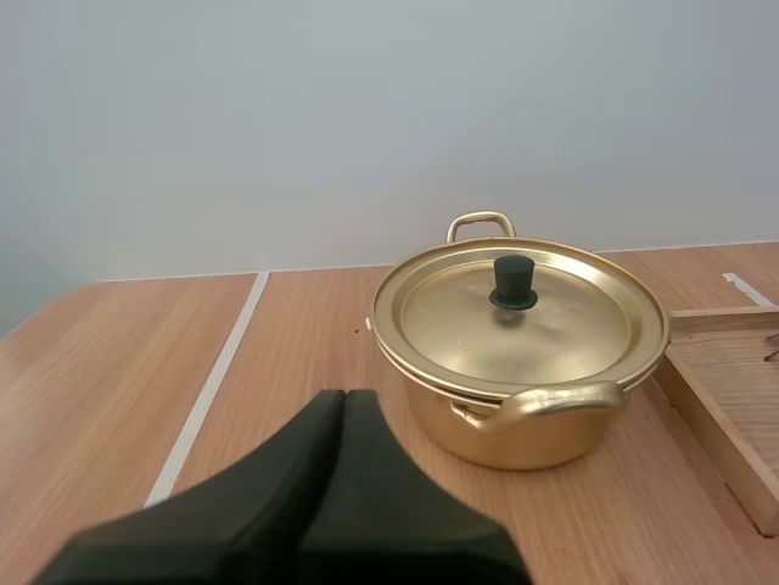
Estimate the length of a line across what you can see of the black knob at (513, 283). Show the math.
Real size ≈ 3.2 cm
Edges: (513, 255), (513, 310)
Size in pixels = 310 - 255 = 55 px
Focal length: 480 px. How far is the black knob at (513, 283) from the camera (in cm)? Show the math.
Distance from the camera = focal length · real size / size in pixels = 480 · 3.2 / 55 = 27.9 cm
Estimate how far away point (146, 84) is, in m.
0.405
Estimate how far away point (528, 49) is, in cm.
39.4
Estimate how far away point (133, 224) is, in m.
0.475
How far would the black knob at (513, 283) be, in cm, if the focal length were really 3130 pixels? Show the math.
Distance from the camera = focal length · real size / size in pixels = 3130 · 3.2 / 55 = 182.1 cm
